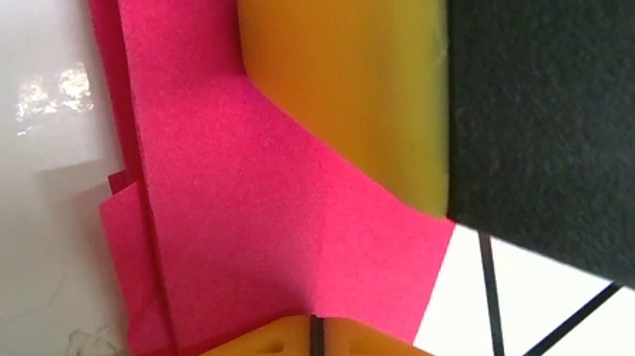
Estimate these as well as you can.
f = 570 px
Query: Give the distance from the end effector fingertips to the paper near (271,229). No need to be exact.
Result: Something like 0.02 meters.
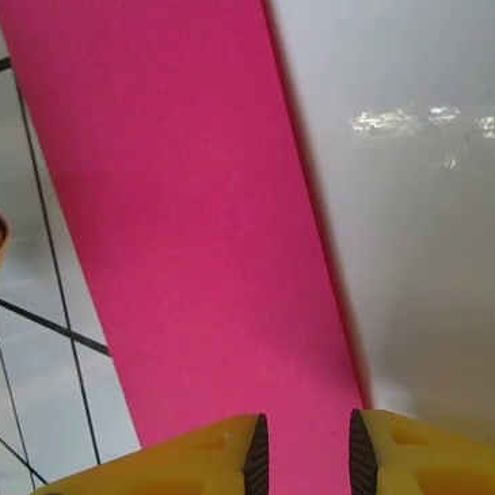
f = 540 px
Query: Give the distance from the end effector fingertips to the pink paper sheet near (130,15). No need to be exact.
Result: Something like 0.10 meters.
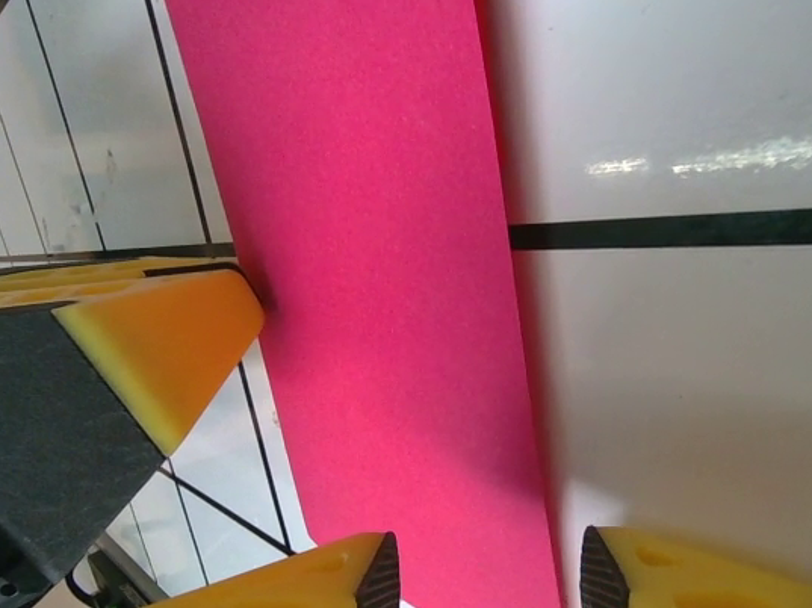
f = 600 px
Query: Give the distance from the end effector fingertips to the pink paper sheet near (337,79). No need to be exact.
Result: Something like 0.09 meters.
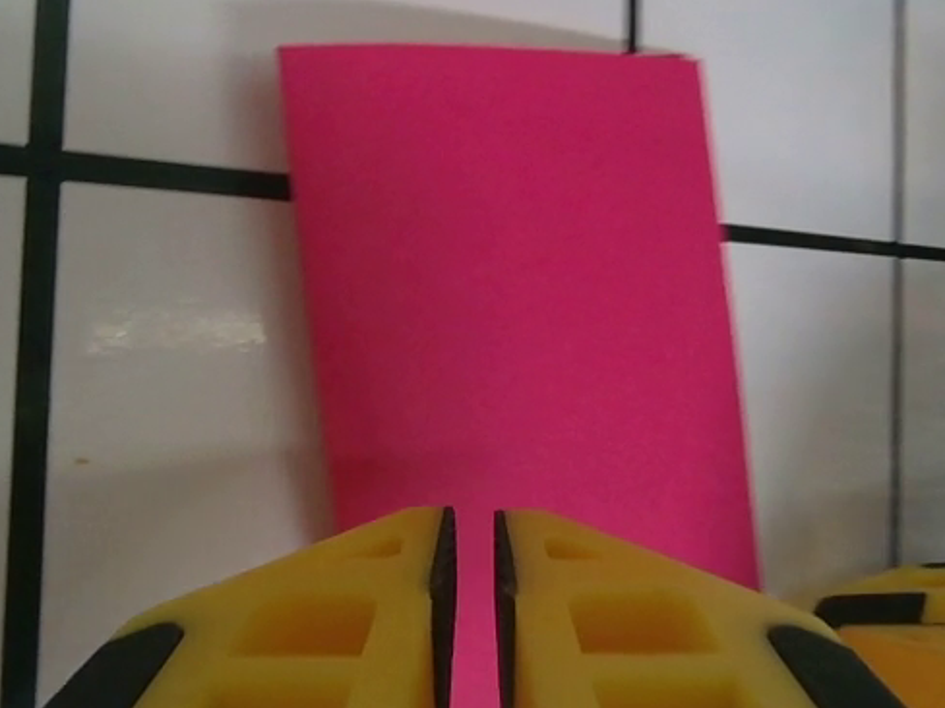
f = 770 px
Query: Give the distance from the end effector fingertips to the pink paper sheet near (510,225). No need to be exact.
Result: Something like 0.06 meters.
